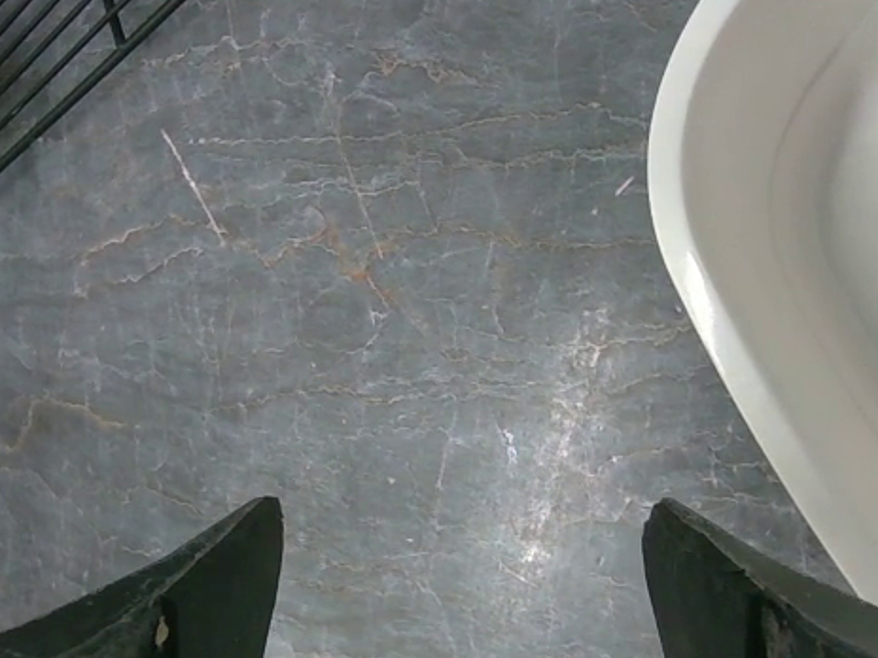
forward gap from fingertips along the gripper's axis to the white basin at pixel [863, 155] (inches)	4.7
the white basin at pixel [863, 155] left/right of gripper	right
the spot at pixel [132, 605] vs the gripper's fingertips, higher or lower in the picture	lower
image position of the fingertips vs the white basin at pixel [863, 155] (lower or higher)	lower
